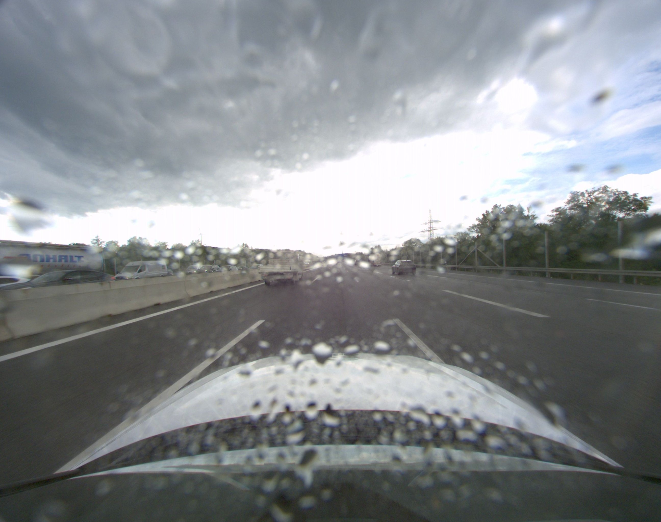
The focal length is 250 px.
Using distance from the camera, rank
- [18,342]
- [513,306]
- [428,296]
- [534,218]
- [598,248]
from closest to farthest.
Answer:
[18,342]
[513,306]
[428,296]
[598,248]
[534,218]

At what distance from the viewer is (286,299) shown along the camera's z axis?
410 inches

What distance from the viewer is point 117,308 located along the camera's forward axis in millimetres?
7658

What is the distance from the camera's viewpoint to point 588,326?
18.0 feet

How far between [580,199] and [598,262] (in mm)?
10450

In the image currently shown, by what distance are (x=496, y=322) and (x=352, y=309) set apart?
384 cm

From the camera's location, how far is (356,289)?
1402 centimetres

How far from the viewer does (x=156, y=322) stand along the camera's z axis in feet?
22.0

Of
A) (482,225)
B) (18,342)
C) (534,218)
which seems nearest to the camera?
(18,342)

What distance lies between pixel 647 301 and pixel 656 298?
4.73ft

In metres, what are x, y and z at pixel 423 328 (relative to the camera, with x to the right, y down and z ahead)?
(2.03, 1.56, 5.68)

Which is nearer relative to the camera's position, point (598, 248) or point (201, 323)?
point (201, 323)

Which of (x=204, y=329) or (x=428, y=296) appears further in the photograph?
(x=428, y=296)

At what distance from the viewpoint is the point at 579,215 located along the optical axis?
127ft

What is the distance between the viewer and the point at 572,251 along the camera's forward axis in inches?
1682

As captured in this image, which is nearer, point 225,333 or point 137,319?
point 225,333

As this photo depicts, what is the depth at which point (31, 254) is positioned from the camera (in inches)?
675

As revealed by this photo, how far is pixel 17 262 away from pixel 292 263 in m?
18.0

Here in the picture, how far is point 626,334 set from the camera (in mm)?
4852

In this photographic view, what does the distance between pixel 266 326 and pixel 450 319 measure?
4616mm

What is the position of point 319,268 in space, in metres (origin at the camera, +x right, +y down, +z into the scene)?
(-4.48, 2.41, 71.73)

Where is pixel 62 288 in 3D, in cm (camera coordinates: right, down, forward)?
(-1120, 117, 1017)

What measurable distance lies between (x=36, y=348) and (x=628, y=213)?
60778 millimetres
